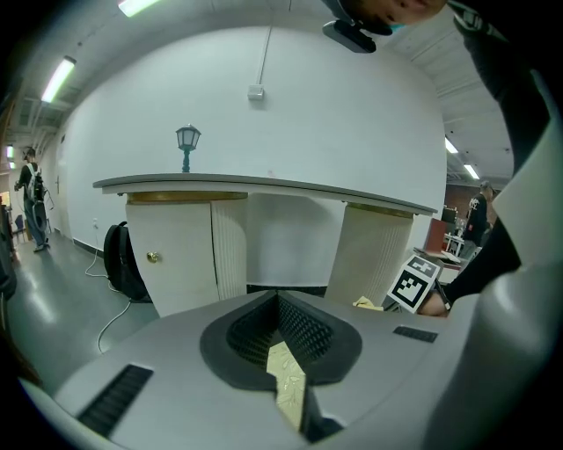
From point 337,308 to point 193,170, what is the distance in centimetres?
92.6

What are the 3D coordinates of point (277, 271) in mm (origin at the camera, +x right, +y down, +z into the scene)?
(-5, 321, 884)

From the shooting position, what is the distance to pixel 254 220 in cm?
78.8

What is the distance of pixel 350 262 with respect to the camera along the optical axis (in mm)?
475

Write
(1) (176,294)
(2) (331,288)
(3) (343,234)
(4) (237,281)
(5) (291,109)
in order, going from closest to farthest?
(1) (176,294)
(4) (237,281)
(3) (343,234)
(2) (331,288)
(5) (291,109)

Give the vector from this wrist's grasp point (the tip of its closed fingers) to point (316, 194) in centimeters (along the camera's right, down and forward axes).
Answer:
(6.6, -11.2, 13.9)

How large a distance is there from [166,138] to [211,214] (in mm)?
874

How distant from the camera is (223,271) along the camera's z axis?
1.139 ft

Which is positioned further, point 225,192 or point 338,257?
point 338,257

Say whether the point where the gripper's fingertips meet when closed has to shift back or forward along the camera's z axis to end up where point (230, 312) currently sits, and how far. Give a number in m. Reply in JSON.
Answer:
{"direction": "back", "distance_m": 0.040}

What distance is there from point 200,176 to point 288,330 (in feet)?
0.73

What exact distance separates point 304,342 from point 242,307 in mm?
47

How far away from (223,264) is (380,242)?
500mm

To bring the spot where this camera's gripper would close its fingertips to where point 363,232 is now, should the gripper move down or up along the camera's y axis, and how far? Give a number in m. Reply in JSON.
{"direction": "up", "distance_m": 0.026}

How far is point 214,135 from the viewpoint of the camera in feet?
2.16

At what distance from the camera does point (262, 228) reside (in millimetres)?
804

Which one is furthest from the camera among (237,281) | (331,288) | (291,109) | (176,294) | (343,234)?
(291,109)

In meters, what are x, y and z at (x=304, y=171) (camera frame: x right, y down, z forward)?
(0.156, -0.312, 0.742)

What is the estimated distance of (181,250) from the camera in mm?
256

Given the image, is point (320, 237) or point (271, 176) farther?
point (320, 237)

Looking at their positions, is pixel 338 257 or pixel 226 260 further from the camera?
pixel 338 257

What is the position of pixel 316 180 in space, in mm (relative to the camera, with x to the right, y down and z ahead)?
(228, -265, 758)

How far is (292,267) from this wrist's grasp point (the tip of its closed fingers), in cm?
81.4

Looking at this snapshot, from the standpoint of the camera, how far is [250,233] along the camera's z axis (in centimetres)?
80.7

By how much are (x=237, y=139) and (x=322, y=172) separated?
54.2cm

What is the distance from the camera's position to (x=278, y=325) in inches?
3.78

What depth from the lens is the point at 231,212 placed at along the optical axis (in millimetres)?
337
